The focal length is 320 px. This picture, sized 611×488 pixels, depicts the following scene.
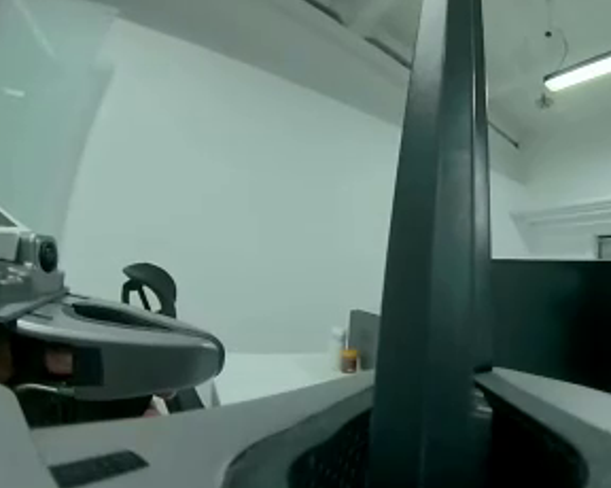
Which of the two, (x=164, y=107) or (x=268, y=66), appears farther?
(x=268, y=66)

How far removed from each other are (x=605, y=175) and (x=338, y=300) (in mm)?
3205

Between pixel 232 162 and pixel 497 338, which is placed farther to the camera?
pixel 232 162

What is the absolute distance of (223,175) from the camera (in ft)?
7.322

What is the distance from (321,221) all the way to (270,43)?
1.487 meters

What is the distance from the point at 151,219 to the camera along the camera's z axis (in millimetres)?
2052

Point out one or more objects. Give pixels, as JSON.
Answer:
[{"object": "keyboard", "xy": [438, 204]}]

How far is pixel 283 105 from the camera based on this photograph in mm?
2422

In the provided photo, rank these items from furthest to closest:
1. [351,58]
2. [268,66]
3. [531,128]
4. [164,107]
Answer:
[531,128], [351,58], [268,66], [164,107]

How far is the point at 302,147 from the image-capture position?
96.63 inches

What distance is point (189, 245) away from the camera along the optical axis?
212.3cm

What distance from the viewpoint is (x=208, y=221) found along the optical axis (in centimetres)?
217.3

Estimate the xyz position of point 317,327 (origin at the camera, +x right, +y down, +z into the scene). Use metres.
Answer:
(0.066, 0.601, 2.373)

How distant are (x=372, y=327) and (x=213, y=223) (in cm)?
129.3

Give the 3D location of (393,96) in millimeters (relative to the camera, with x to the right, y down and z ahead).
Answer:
(777, -1444, 2867)

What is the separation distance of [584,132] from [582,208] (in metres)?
1.012

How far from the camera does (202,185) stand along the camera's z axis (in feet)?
7.142

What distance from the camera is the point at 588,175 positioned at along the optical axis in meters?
2.610
